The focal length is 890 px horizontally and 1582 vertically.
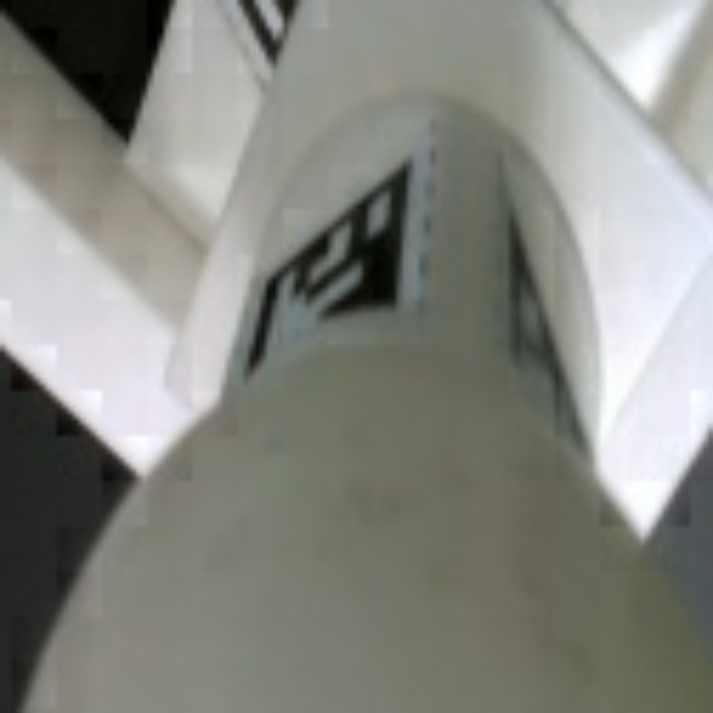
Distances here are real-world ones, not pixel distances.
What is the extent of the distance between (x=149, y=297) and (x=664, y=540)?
12.5 cm

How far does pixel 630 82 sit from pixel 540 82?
0.173ft

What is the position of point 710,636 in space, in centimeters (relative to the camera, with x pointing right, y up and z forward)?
(8.5, -3.8, 22.3)

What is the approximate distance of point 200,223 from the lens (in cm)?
18.2

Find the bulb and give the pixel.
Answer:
(359, 693)

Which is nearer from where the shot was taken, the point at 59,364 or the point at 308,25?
the point at 308,25

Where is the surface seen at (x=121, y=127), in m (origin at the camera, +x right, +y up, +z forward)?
(-0.049, 0.027, 0.186)

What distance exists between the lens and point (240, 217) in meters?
0.13

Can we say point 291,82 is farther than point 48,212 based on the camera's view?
No

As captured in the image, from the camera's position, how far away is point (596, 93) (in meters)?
0.12

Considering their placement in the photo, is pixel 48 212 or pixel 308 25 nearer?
pixel 308 25

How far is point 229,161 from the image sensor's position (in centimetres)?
17.8

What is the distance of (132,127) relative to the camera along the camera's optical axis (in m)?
0.19

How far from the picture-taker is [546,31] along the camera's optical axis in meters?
0.12

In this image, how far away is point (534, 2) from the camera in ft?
0.39

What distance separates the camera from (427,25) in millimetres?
118

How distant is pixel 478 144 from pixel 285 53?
28 millimetres

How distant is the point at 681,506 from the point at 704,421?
4.5cm
